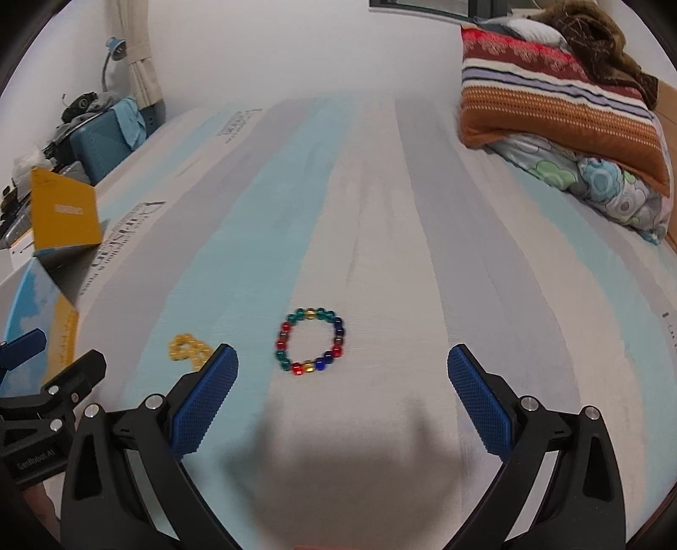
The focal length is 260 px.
Judging by eye, pixel (430, 488) is 133 mm from the camera.
Looking through the camera, pixel (281, 413) is about 176 mm away.
The distance from the camera to pixel (248, 94) is 837 mm.
Between pixel (162, 158) and pixel (248, 94), the distance is 493 mm.
The segment joining pixel (430, 488) and pixel (529, 235) has a length of 378 mm.
The camera sees pixel (529, 235) at a depth of 339 mm.
In the depth comparison of pixel (367, 212) and pixel (162, 158), the closer one is pixel (367, 212).
